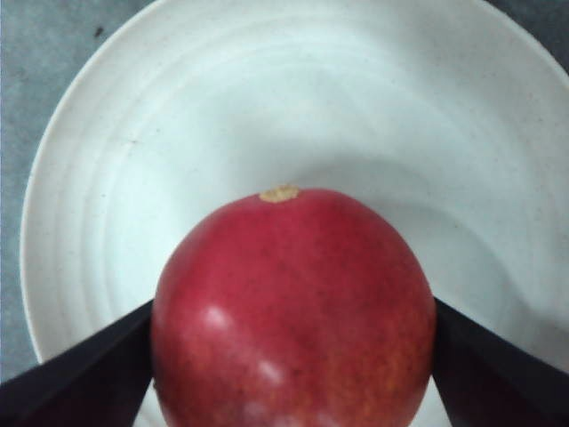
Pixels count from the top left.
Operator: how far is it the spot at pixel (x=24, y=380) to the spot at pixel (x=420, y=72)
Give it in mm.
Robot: 137mm.
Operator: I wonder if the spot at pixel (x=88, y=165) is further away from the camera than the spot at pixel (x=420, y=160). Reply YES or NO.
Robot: YES.
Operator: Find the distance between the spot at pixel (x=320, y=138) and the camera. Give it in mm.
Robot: 144mm.
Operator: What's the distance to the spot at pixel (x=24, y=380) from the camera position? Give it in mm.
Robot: 78mm.
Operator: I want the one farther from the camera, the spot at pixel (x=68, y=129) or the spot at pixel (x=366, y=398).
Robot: The spot at pixel (x=68, y=129).
